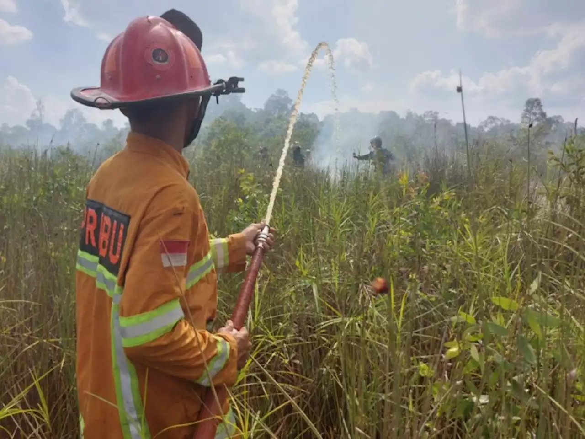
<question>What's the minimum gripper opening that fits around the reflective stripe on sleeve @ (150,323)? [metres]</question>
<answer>Probably around 0.054 metres.</answer>
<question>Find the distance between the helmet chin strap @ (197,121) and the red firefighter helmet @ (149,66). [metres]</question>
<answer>0.237 metres or so.</answer>
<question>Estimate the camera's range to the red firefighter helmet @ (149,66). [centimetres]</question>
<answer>136.1 centimetres from the camera.</answer>
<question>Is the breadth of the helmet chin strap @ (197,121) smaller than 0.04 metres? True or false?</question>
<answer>True</answer>
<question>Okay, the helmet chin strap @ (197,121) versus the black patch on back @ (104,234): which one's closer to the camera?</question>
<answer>Looks like the black patch on back.</answer>
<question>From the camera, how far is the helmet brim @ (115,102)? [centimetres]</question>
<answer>About 133.3 centimetres from the camera.</answer>
